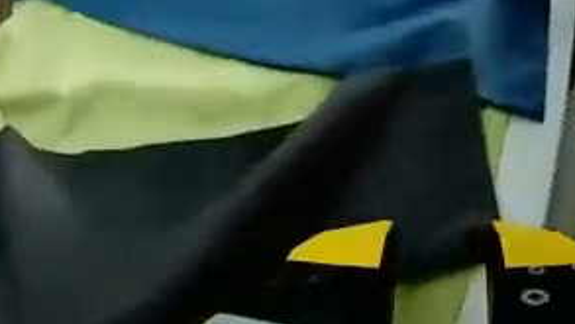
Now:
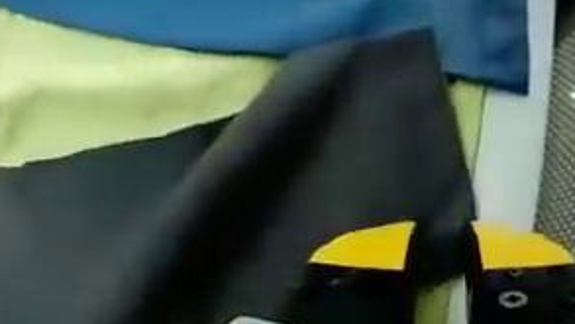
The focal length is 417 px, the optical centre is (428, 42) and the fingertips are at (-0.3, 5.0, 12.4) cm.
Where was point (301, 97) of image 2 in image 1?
[354, 112]
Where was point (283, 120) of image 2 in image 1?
[337, 131]
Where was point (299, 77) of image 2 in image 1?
[352, 95]
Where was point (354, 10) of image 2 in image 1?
[401, 39]
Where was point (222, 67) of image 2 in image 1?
[280, 81]
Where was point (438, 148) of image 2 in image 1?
[469, 164]
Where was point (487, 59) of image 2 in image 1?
[513, 89]
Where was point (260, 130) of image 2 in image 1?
[316, 138]
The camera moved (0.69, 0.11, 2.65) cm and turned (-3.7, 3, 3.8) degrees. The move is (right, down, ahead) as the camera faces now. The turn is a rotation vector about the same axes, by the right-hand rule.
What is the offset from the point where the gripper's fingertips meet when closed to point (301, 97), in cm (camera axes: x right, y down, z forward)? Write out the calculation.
In image 1: (354, 112)
Lens distortion: too large to triangulate
Depth ≈ 14.0 cm
Right of the camera = (x - centre x) * depth / focal length = (301 - 428) * 14.0 / 417 = -4.3 cm
Down from the camera = (y - centre y) * depth / focal length = (97 - 42) * 14.0 / 417 = 1.8 cm
Offset = (right, down, depth) - fingertips = (-4.3, 1.8, 14.0) - (-0.3, 5.0, 12.4) = (-4.0, -3.2, 1.6) cm
Between the fingers? no
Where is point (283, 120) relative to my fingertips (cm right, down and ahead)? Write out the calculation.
In image 1: (337, 131)
Lens distortion: too large to triangulate
Depth ≈ 13.4 cm
Right of the camera ≈ -4.9 cm
Down from the camera ≈ 2.7 cm
Offset = (right, down, depth) - fingertips = (-4.9, 2.7, 13.4) - (-0.3, 5.0, 12.4) = (-4.6, -2.3, 1.0) cm
Between the fingers? no
